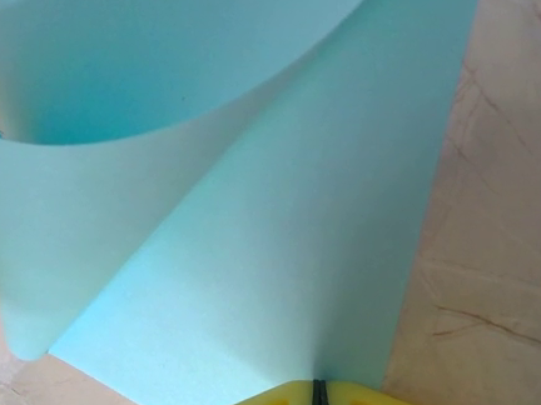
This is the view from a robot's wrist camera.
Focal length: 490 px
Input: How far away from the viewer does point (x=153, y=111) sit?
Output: 8.6 centimeters
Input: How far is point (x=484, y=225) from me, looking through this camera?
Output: 6.1 centimeters
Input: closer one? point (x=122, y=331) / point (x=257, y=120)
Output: point (x=257, y=120)
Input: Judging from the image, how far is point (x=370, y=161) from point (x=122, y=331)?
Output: 8.5 centimeters
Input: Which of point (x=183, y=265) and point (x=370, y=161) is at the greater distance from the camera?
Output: point (x=183, y=265)
